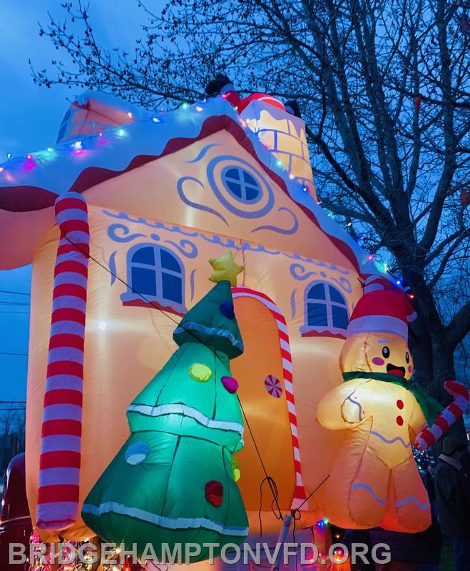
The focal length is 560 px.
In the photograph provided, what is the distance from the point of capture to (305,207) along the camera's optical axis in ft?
16.6

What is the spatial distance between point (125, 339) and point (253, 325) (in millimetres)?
1213

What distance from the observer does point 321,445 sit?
4250mm

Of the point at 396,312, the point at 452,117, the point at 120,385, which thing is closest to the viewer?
the point at 120,385

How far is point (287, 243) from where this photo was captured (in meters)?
4.85

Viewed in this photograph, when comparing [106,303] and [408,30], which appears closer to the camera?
[106,303]

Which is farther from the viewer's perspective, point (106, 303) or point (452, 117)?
point (452, 117)

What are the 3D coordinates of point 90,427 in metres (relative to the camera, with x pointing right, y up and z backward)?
(-0.87, -0.85, -3.38)

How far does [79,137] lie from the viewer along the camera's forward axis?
4.29 metres

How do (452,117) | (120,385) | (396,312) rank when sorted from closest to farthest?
1. (120,385)
2. (396,312)
3. (452,117)

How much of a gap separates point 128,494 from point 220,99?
3491 millimetres

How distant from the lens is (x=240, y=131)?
4.92m

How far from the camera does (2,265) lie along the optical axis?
13.0ft

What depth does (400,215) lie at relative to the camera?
8.40m

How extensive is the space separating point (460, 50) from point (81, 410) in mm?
4147

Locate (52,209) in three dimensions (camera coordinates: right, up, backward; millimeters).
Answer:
(-1203, 500, -3721)

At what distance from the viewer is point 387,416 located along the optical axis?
13.4 feet

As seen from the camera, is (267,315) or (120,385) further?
(267,315)

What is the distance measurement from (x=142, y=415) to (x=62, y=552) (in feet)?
5.00

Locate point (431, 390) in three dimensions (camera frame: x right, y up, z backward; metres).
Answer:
(2.60, -1.39, -7.46)

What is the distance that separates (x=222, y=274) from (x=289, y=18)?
16.2ft

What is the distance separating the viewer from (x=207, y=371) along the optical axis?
3.22 meters

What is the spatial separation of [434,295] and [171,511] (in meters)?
8.95
